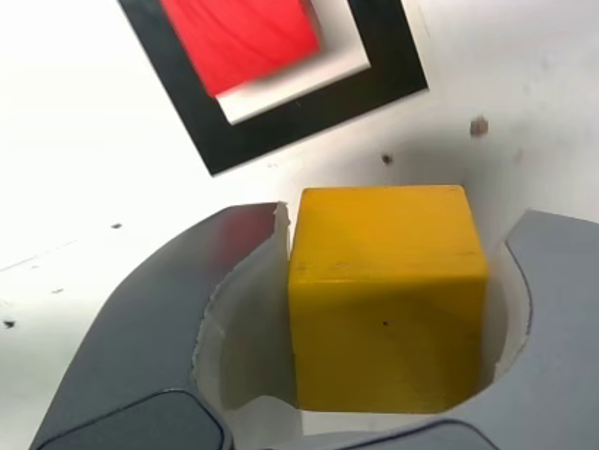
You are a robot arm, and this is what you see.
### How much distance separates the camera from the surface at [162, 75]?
about 23.0 cm

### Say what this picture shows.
A yellow block sits between grey gripper fingers on a white surface, with a red block on a black-bordered white area nearby.

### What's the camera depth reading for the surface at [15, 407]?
about 32.1 cm

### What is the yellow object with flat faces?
A cube-shaped block

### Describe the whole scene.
The view looks down at a white surface marked with a few small dark specks. A yellow block sits between the curved grey fingers of a gripper in the lower part of the view. Toward the top, a red block rests inside a thick black outline, partly cut off by the edge of the photo.

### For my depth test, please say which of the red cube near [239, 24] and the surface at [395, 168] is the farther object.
the surface at [395, 168]

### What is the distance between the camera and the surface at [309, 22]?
about 18.3 cm

